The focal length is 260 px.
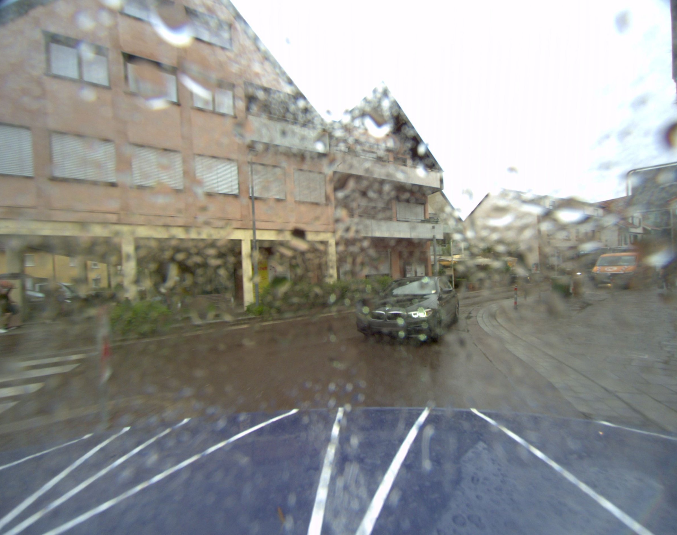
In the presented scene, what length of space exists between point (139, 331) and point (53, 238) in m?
4.42

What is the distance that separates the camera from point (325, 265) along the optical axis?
15239 millimetres

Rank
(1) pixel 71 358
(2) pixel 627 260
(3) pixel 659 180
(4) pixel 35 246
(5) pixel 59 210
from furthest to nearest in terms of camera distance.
(2) pixel 627 260 > (4) pixel 35 246 > (5) pixel 59 210 > (1) pixel 71 358 > (3) pixel 659 180

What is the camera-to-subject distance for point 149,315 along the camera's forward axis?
7.56 m

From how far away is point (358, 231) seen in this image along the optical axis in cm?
1471

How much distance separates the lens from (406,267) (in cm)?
1813

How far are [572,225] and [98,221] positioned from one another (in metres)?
40.5

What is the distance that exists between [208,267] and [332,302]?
26.8 ft

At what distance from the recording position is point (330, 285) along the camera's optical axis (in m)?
12.5

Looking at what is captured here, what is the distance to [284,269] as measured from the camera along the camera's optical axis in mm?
14418

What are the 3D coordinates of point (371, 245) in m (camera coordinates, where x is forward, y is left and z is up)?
(16.86, -2.16, 1.44)

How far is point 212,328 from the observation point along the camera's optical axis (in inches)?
328

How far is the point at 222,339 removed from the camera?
7519 millimetres

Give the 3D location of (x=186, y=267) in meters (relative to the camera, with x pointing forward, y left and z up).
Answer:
(15.08, 8.80, -0.04)

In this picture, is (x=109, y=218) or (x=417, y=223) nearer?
(x=109, y=218)

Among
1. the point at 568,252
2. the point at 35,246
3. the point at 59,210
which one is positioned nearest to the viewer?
the point at 59,210

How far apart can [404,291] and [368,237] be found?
7.51 m

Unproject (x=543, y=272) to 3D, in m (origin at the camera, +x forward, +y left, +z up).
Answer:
(26.19, -21.17, -0.50)

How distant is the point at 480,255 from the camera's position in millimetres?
26049

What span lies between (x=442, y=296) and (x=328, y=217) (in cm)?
742

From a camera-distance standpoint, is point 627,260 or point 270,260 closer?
point 270,260

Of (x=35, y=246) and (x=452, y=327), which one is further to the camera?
(x=35, y=246)

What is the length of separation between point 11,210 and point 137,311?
4.94m
